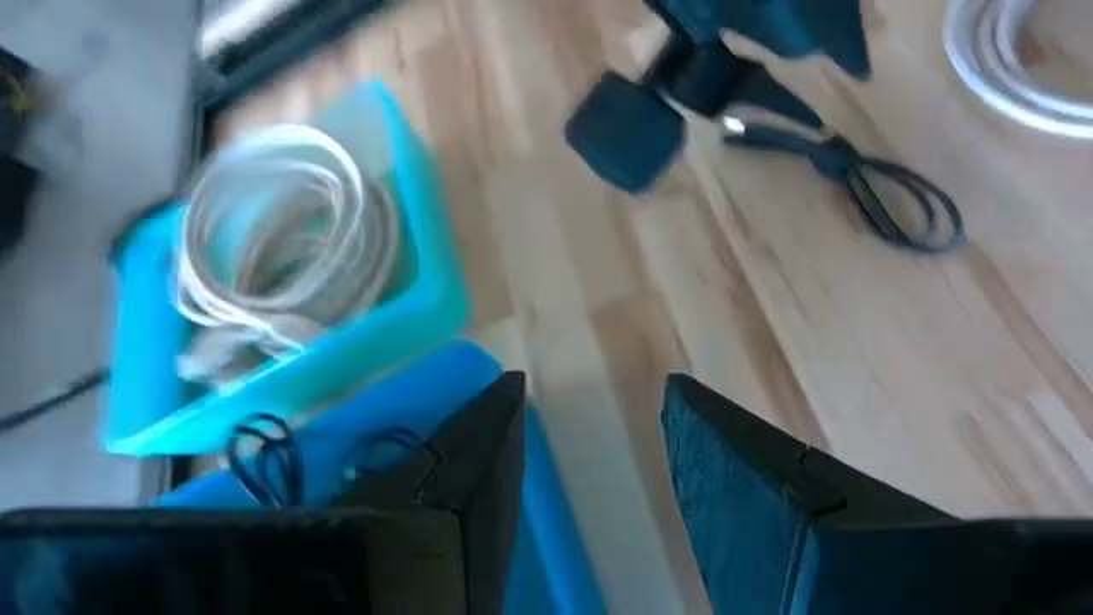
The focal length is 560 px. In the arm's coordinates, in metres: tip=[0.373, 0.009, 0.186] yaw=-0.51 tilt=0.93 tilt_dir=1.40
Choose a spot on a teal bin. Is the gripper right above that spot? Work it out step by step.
Teal bin: at (282, 393)
Spot straight below the gripper: (739, 529)
Error right in the image ≈ -0.251 m
Error up in the image ≈ 0.086 m
Image right, in the arm's axes = (cos(yaw), sin(yaw)) = (cos(-0.51), sin(-0.51)) = (0.873, -0.488)
Image up, in the arm's axes = (-sin(yaw), cos(yaw)) = (0.488, 0.873)
Move = error right × image right + error up × image up = -0.251 × (0.873, -0.488) + 0.086 × (0.488, 0.873) = (-0.177, 0.198) m
Goal = tip + move = (0.373, 0.009) + (-0.177, 0.198) = (0.196, 0.207) m
Distance to move = √((-0.177)² + 0.198²) = 0.266 m
Lined up (within 0.02 m)? 0.266 ≥ 0.02, so no
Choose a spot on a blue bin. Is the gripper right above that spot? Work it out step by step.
Blue bin: at (415, 398)
Spot straight below the gripper: (739, 529)
Error right in the image ≈ -0.150 m
Error up in the image ≈ 0.068 m
Image right, in the arm's axes = (cos(yaw), sin(yaw)) = (cos(-0.51), sin(-0.51)) = (0.873, -0.488)
Image up, in the arm's axes = (-sin(yaw), cos(yaw)) = (0.488, 0.873)
Move = error right × image right + error up × image up = -0.150 × (0.873, -0.488) + 0.068 × (0.488, 0.873) = (-0.098, 0.133) m
Goal = tip + move = (0.373, 0.009) + (-0.098, 0.133) = (0.275, 0.142) m
Distance to move = √((-0.098)² + 0.133²) = 0.165 m
Lined up (within 0.02 m)? 0.165 ≥ 0.02, so no
